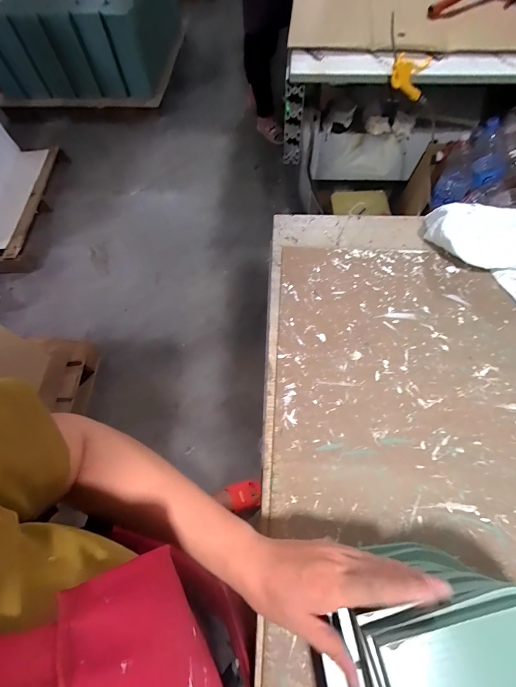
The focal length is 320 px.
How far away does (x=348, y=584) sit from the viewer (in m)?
0.254

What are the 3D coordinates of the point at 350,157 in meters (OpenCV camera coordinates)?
(0.387, -0.777, 1.351)

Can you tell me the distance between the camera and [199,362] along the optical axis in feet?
4.862

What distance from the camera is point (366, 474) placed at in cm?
39.1

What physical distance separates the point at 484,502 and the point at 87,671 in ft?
1.352

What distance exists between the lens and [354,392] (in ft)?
1.428

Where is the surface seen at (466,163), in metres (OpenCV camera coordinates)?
(0.753, -0.649, 1.164)

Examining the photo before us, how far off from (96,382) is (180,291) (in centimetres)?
57.1

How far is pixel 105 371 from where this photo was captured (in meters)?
1.486

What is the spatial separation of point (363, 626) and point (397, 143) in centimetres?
151.1

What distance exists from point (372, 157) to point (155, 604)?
157.7cm

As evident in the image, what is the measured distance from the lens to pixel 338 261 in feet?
1.734

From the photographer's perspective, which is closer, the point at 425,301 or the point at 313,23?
the point at 425,301

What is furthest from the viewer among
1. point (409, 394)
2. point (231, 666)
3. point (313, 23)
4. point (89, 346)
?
point (89, 346)

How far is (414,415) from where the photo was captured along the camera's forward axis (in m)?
0.420

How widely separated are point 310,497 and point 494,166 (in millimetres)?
1352

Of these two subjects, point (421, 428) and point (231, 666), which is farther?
point (421, 428)

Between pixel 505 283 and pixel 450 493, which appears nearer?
pixel 450 493

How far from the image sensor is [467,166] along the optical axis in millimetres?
1171

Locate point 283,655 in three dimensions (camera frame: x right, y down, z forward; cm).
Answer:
(2.5, 31.2, 32.2)

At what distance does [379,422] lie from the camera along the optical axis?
0.417 m

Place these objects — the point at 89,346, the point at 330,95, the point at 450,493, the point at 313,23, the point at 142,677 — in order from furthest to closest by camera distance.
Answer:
the point at 89,346, the point at 330,95, the point at 313,23, the point at 450,493, the point at 142,677

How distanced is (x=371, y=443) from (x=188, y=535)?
9.47 inches
